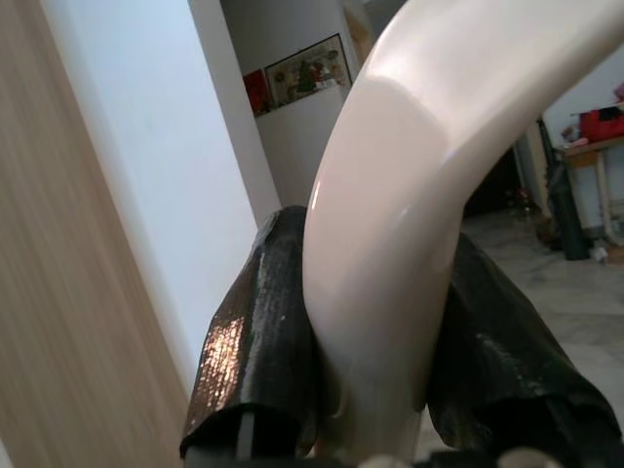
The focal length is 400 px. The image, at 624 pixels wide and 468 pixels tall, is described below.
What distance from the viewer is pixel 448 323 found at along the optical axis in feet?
0.20

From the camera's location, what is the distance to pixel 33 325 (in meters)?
0.91

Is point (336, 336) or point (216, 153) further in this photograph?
point (216, 153)

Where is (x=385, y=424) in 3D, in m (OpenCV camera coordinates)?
(0.012, 0.033, 0.065)

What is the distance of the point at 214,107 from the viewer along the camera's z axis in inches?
37.24

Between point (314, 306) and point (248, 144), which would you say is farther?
point (248, 144)

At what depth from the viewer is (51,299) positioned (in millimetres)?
950

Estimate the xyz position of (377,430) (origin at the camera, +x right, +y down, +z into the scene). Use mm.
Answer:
(11, 34, 65)

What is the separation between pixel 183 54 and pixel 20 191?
51.0 centimetres

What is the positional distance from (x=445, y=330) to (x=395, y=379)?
0.038ft

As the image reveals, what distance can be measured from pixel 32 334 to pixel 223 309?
1.08 m

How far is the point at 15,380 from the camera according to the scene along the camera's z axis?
859mm

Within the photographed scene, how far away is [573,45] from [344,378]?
56mm

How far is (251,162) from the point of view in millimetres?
1024

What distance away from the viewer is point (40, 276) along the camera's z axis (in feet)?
3.09

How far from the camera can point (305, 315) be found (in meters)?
0.06

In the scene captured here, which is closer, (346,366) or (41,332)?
(346,366)

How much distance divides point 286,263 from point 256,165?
1.00m

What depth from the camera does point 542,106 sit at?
0.180ft

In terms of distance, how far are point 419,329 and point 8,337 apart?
1086mm

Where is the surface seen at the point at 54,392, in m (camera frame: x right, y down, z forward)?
(-0.600, 0.388, 0.911)
